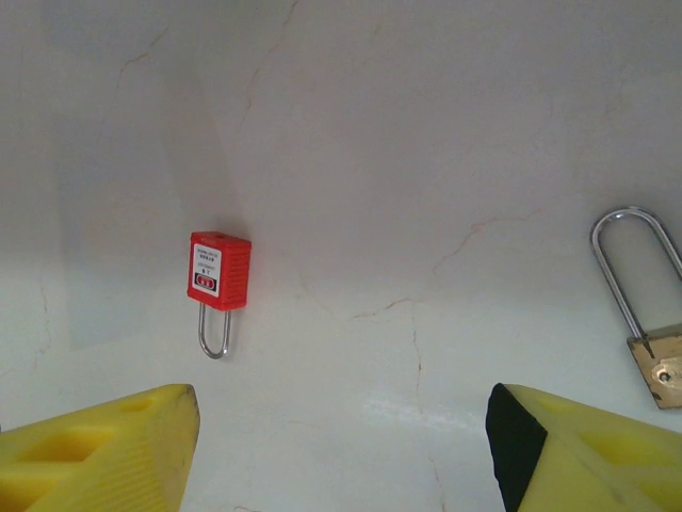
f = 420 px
- Quick check: the small red plastic-bodied padlock at 218,256 or the brass padlock at 656,349, which is closer to the claw?
- The brass padlock
